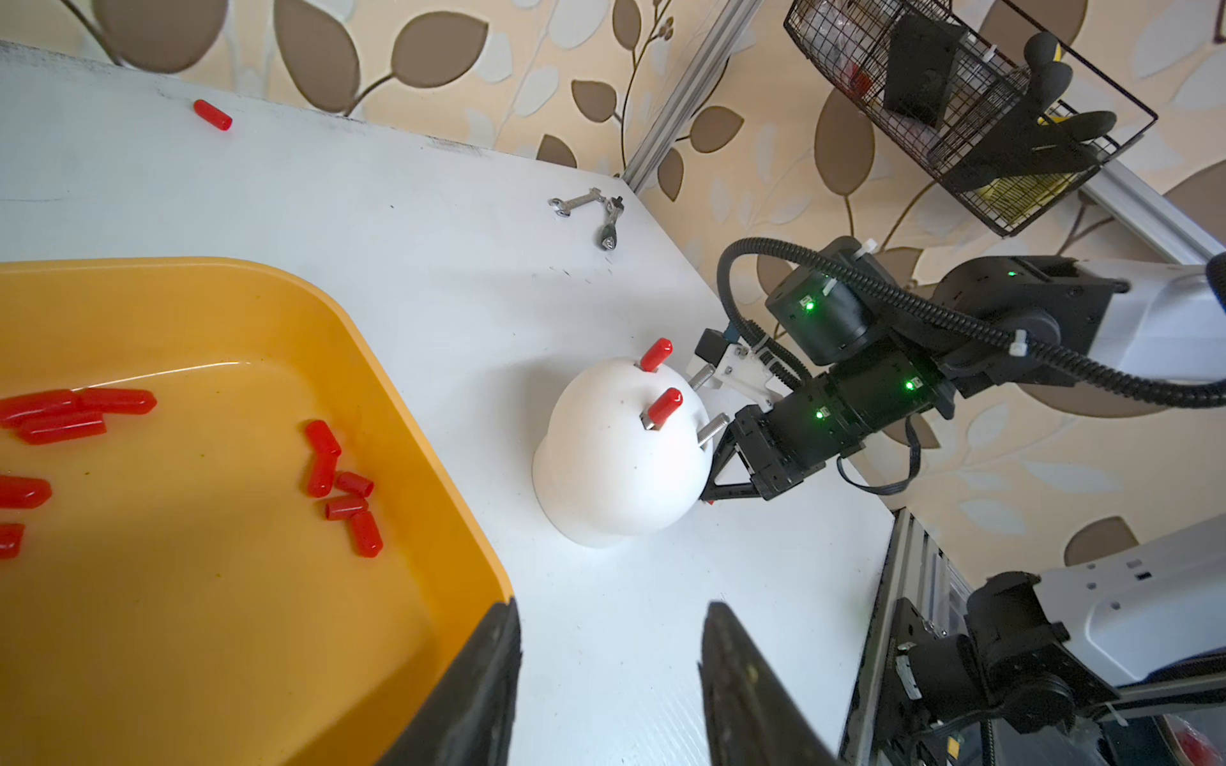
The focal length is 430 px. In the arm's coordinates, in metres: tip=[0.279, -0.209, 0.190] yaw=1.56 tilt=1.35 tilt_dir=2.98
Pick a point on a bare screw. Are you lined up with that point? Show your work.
Bare screw: pixel (714, 429)
Going straight down, the gripper lands at: (404, 758)
Error right in the picture ≈ 0.105 m
Error up in the picture ≈ 0.140 m
Picture right, in the arm's axes = (cos(yaw), sin(yaw)) = (cos(1.56), sin(1.56)) = (0.011, 1.000)
Picture up, in the arm's axes = (-sin(yaw), cos(yaw)) = (-1.000, 0.011)
Move = error right × picture right + error up × picture up = 0.105 × (0.011, 1.000) + 0.140 × (-1.000, 0.011) = (-0.139, 0.107) m
New position = tip + move = (0.279, -0.209) + (-0.139, 0.107) = (0.140, -0.102) m
Length of the move = √((-0.139)² + 0.107²) = 0.175 m
Lined up (within 0.02 m)? 0.175 ≥ 0.02, so no
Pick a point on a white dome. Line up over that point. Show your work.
White dome: pixel (611, 465)
Going straight down, the gripper lands at: (404, 758)
Error right in the picture ≈ 0.055 m
Error up in the picture ≈ 0.120 m
Picture right, in the arm's axes = (cos(yaw), sin(yaw)) = (cos(1.56), sin(1.56)) = (0.011, 1.000)
Picture up, in the arm's axes = (-sin(yaw), cos(yaw)) = (-1.000, 0.011)
Move = error right × picture right + error up × picture up = 0.055 × (0.011, 1.000) + 0.120 × (-1.000, 0.011) = (-0.119, 0.056) m
New position = tip + move = (0.279, -0.209) + (-0.119, 0.056) = (0.160, -0.153) m
Length of the move = √((-0.119)² + 0.056²) = 0.132 m
Lined up already (within 0.02 m)? 0.132 ≥ 0.02, so no
